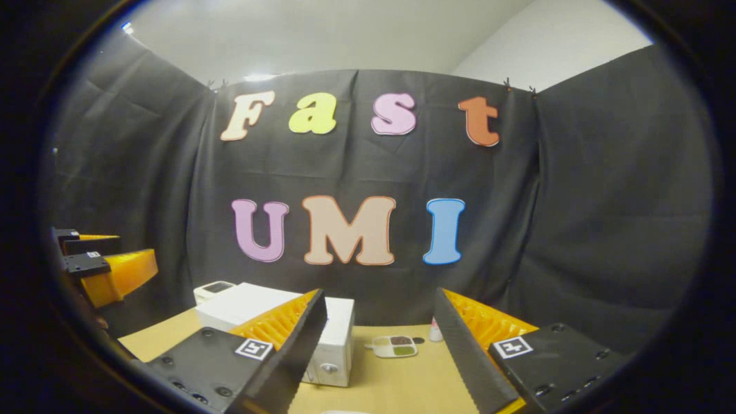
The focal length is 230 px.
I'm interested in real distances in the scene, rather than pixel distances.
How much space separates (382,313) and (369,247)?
0.350 m

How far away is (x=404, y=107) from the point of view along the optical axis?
2.925 ft

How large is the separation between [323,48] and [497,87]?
73.00 inches

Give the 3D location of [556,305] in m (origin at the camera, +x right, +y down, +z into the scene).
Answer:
(0.742, 0.466, 0.570)

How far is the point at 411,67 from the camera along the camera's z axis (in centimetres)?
200.7

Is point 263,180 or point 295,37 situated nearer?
point 263,180

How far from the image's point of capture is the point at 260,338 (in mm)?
81

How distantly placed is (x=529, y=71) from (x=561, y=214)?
105.2 centimetres

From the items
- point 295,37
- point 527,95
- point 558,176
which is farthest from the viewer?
point 295,37

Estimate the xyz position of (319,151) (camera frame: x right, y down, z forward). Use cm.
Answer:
(-20.5, -25.9, 88.6)

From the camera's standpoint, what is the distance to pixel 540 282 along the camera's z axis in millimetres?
703

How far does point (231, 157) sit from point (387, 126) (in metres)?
0.726

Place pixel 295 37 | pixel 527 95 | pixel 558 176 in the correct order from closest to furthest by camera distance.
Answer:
pixel 558 176, pixel 527 95, pixel 295 37

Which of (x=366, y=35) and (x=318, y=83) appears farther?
(x=366, y=35)

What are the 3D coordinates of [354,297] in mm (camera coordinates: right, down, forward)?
(-60, 434, 868)

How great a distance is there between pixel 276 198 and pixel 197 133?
2.108 feet

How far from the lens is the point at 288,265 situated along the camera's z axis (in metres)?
0.864

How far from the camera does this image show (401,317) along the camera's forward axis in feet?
2.845

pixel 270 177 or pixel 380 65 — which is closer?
pixel 270 177

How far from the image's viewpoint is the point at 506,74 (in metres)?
1.101

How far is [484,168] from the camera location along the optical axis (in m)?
0.866

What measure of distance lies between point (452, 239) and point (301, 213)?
0.629 m

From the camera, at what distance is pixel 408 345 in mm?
668
